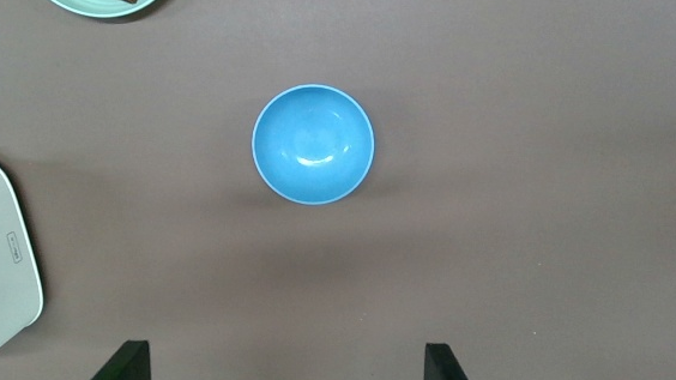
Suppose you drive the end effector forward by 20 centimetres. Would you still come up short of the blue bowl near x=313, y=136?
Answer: yes
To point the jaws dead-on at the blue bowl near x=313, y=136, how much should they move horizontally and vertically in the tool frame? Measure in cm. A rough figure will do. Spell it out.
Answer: zero centimetres to the right; eight centimetres up
